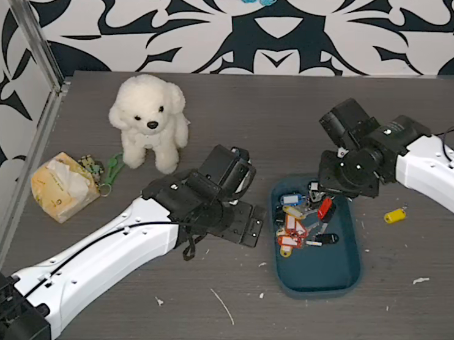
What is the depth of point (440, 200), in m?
0.56
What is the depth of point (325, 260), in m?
0.90
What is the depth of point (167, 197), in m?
0.58
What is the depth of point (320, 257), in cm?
91.7
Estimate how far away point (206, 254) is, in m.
0.92
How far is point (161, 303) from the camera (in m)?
0.86
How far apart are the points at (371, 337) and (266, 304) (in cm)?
19.6
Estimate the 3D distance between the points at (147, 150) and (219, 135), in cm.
17.3
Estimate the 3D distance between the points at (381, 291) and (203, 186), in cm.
45.7
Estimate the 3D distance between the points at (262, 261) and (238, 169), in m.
0.33
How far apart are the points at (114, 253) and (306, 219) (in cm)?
53.3
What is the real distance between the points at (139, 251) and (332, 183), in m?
0.36
